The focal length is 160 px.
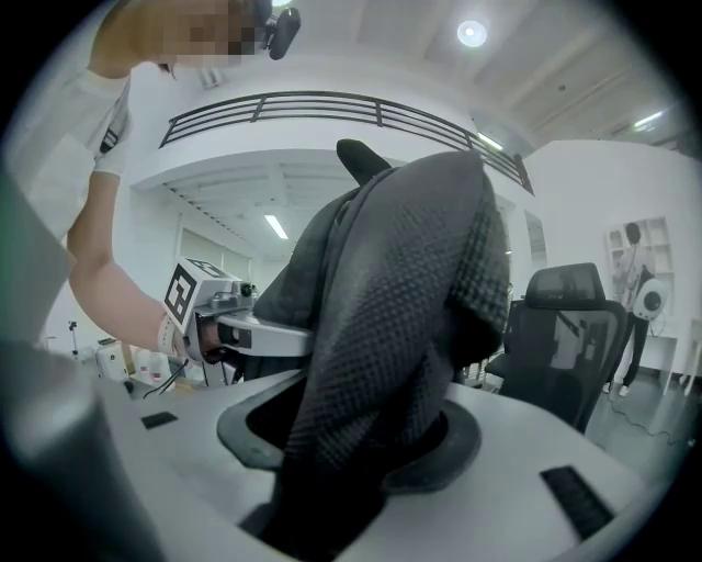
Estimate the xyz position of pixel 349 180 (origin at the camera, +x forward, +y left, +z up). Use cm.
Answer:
(198.9, 3.0, 137.2)

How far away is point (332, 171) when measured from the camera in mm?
1802

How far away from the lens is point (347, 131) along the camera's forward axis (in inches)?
49.97

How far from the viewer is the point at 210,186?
1712 millimetres

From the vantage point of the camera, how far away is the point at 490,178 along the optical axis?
5.164 feet

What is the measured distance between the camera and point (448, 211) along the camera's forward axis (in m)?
0.109

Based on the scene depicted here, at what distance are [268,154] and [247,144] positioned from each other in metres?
0.249

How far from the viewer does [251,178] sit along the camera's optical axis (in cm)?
175.8

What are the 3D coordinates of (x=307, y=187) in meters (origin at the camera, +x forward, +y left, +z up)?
(2.096, 0.618, 1.361)

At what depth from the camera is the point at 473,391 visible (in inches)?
3.80

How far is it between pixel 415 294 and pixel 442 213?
6.4 centimetres

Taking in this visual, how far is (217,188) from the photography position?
181.0 cm

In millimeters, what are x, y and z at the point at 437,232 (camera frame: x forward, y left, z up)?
(107, -61, 37)

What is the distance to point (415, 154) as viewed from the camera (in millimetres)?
1388

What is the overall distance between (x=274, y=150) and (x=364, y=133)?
88.2 cm
